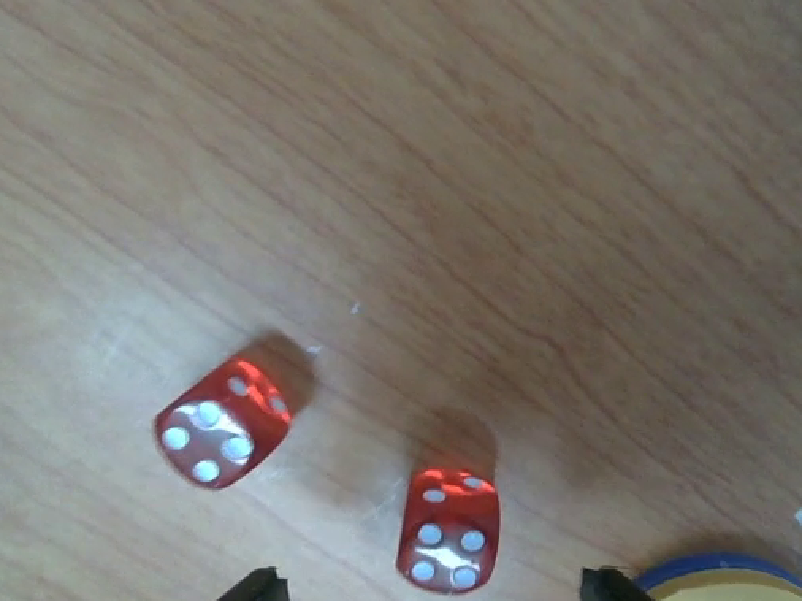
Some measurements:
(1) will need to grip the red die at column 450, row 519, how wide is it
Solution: 1.6 centimeters
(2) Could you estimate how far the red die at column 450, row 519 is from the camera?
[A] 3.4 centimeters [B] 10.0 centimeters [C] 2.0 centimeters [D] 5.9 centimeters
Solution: B
